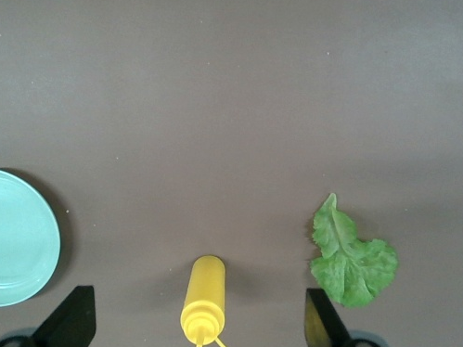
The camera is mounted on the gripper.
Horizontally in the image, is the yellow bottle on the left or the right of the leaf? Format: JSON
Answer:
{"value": "left"}
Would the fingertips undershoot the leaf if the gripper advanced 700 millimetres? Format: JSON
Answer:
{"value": false}
